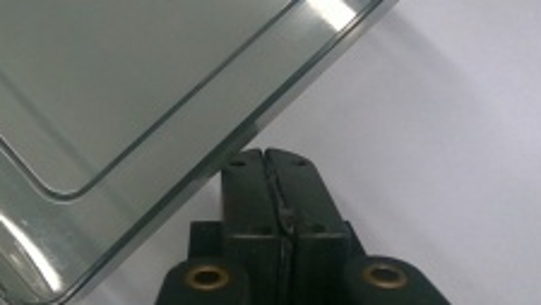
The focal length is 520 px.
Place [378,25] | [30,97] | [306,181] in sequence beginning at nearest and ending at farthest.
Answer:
[306,181], [30,97], [378,25]

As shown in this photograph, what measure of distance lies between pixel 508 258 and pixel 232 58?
0.269 feet

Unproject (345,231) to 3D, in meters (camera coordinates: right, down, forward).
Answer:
(0.011, 0.012, 0.080)

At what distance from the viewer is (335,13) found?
14.4 cm

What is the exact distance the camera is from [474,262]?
0.417 feet

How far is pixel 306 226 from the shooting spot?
0.080 meters

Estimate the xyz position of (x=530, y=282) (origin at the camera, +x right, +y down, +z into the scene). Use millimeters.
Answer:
(60, 30, 128)

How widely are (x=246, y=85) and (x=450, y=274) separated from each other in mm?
66

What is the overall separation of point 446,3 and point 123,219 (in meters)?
0.109

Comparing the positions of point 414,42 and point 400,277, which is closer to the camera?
point 400,277

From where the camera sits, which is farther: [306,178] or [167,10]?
[167,10]

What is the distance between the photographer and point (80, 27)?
0.127 meters

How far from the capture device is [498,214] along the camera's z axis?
13.3 centimetres

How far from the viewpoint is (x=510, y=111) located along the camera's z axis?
0.145 meters

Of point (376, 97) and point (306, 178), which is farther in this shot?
point (376, 97)

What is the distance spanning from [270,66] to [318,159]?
0.027 meters

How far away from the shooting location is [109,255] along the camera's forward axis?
0.363 ft

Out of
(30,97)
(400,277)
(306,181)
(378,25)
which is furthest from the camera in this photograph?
(378,25)

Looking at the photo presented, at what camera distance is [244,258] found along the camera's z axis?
7.7 centimetres

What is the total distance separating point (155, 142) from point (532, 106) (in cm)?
10.2

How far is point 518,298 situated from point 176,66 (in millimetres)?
98

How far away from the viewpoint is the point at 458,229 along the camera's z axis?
129 mm

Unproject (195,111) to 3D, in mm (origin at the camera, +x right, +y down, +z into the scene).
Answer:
(-16, -9, 113)
